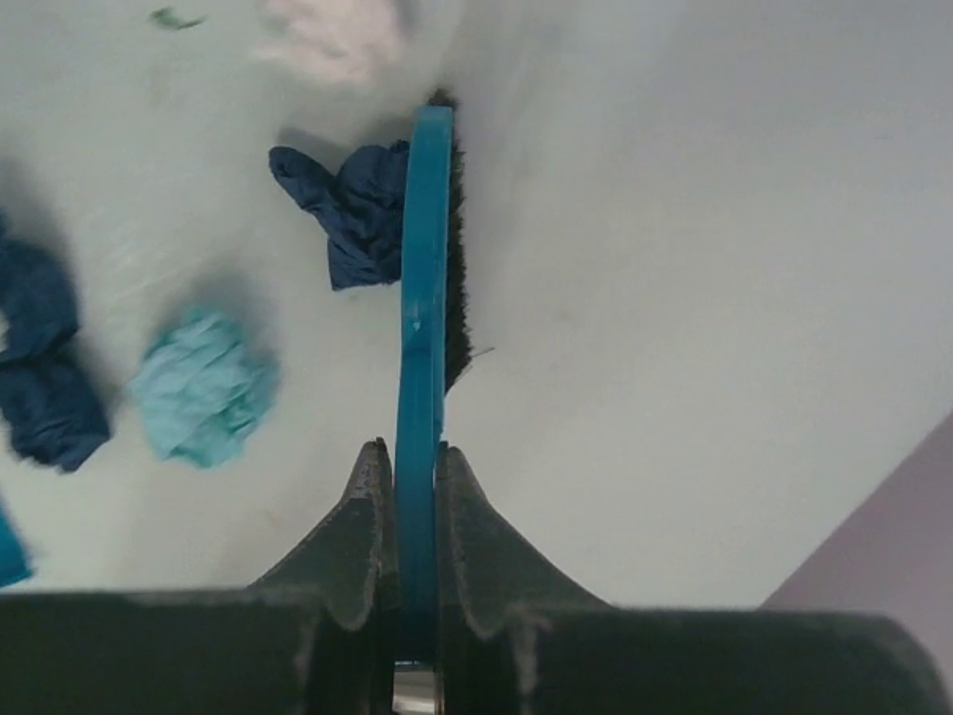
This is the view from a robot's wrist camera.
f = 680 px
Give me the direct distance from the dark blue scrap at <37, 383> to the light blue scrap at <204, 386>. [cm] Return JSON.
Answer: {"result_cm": 5.5}
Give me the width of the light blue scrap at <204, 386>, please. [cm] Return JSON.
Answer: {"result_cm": 4.7}
